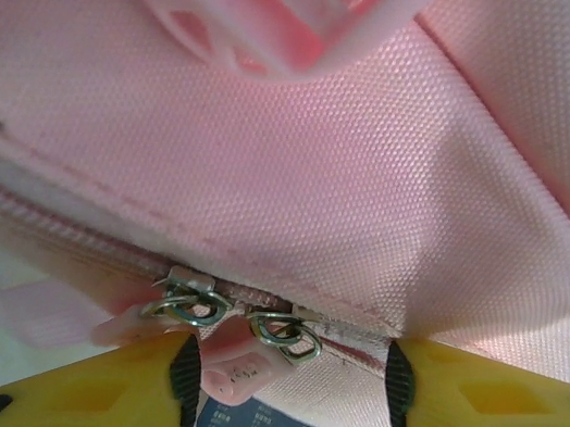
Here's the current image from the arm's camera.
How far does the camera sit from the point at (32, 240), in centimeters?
8.4cm
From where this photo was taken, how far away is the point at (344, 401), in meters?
0.121m
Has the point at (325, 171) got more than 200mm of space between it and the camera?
no
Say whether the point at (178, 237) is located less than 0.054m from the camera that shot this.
no
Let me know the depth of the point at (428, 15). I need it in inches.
2.8in
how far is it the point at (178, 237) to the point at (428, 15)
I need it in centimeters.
5.9cm
